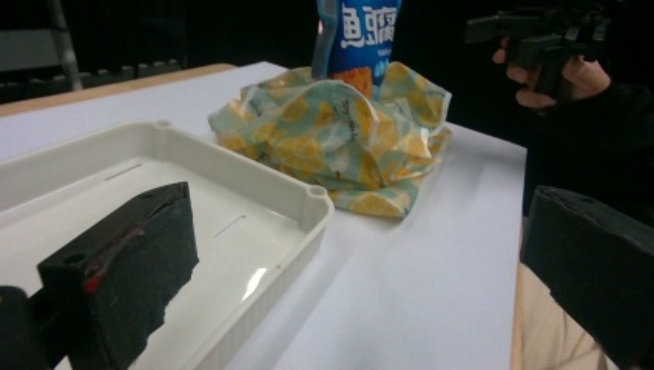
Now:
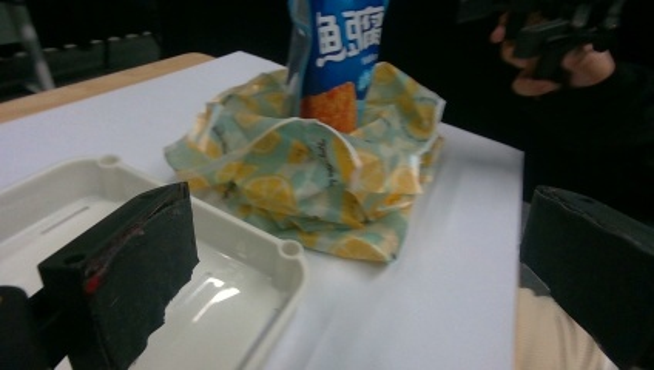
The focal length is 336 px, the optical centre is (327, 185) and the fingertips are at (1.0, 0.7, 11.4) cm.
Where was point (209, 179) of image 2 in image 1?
[246, 139]
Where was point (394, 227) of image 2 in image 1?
[406, 189]
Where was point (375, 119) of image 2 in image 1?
[389, 102]
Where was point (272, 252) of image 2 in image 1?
[300, 195]
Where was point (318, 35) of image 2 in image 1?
[342, 22]
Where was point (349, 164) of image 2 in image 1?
[368, 118]
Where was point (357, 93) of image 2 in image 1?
[373, 79]
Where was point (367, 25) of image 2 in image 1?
[383, 23]
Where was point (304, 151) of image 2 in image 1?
[329, 114]
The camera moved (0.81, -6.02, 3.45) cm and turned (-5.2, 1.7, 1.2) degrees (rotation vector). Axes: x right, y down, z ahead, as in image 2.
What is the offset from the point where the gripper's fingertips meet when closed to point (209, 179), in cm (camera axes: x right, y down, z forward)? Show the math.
Match in image 1: (246, 139)
Lens distortion: small
With the camera's turn undone = (246, 139) rotated by (5.2, -1.7, -1.2) degrees = (233, 109)
Disparity in y = 109 − 179 = -70 px
Pixels from centre = 109 − 185 = -76 px
Depth = (focal length × move down − pixels from centre × move ahead) ÷ disparity = (336 × (-6.02) − (-76) × 3.45) ÷ (-70) = (-2022.72 − (-262.2)) ÷ (-70) = -1760.52 ÷ (-70) = 25.2 cm
Right of the camera = (x − centre x) × depth ÷ focal length = (209 − 327) × 25.2 ÷ 336 = -8.8 cm
Down from the camera = (y − centre y) × depth ÷ focal length = (179 − 185) × 25.2 ÷ 336 = -0.4 cm
From the fingertips = (right, down, depth) − fingertips = (-8.8, -0.4, 25.2) − (1.0, 0.7, 11.4) = (-9.8, -1.1, 13.8) cm
Is that point where the fingertips would close? no
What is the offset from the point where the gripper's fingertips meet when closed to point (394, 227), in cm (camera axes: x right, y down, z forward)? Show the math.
Match in image 1: (406, 189)
Lens distortion: small
With the camera's turn undone = (406, 189) rotated by (5.2, -1.7, -1.2) degrees = (396, 157)
Disparity in y = 157 − 227 = -70 px
Pixels from centre = 157 − 185 = -28 px
Depth = (focal length × move down − pixels from centre × move ahead) ÷ disparity = (336 × (-6.02) − (-28) × 3.45) ÷ (-70) = (-2022.72 − (-96.6)) ÷ (-70) = -1926.12 ÷ (-70) = 27.5 cm
Right of the camera = (x − centre x) × depth ÷ focal length = (394 − 327) × 27.5 ÷ 336 = 5.5 cm
Down from the camera = (y − centre y) × depth ÷ focal length = (227 − 185) × 27.5 ÷ 336 = 3.4 cm
From the fingertips = (right, down, depth) − fingertips = (5.5, 3.4, 27.5) − (1.0, 0.7, 11.4) = (4.5, 2.7, 16.1) cm
Is that point where the fingertips would close? no
